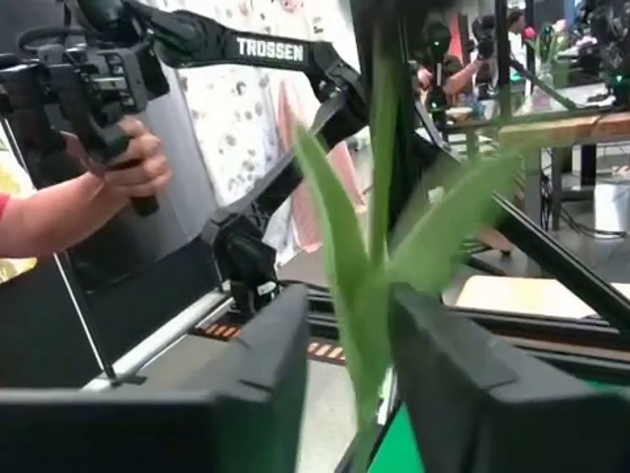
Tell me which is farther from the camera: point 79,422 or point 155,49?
point 155,49

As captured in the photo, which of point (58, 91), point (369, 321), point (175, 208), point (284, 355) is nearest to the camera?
point (284, 355)

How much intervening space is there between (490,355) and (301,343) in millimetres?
34

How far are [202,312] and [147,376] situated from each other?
1.766 feet

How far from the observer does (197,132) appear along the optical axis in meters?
2.389

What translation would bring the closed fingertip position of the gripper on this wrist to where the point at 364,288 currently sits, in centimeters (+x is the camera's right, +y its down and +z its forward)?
(1.0, 0.0, 3.5)

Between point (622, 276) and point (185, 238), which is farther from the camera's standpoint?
point (185, 238)

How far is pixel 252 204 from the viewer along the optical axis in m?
0.571

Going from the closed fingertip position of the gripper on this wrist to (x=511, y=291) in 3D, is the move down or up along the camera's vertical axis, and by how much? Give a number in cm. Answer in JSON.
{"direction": "down", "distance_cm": 5.0}

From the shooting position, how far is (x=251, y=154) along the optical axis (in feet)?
8.888

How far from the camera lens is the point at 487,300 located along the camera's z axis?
1.709ft

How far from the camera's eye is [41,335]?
1.726 metres

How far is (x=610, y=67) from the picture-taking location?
1494mm

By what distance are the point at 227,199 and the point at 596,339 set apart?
91.35 inches

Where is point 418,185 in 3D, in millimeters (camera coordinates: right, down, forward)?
(95, -47, 399)

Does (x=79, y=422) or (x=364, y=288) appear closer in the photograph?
(x=79, y=422)

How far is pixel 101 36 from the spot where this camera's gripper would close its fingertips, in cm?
44.2

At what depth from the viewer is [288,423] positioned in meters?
0.070

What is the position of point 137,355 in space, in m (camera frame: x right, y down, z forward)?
(-0.884, 0.590, 2.090)

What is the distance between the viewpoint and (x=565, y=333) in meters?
0.429

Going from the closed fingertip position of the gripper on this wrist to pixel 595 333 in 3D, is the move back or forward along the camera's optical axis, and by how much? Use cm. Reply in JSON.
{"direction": "forward", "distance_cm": 30.7}

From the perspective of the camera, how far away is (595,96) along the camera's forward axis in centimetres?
156.0

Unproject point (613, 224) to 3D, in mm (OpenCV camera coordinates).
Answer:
(1429, -59, 2081)

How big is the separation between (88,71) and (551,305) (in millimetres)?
538

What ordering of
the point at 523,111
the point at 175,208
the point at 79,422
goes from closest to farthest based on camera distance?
the point at 79,422 < the point at 523,111 < the point at 175,208

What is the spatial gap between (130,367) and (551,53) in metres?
2.690

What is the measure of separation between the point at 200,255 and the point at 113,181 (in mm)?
2119
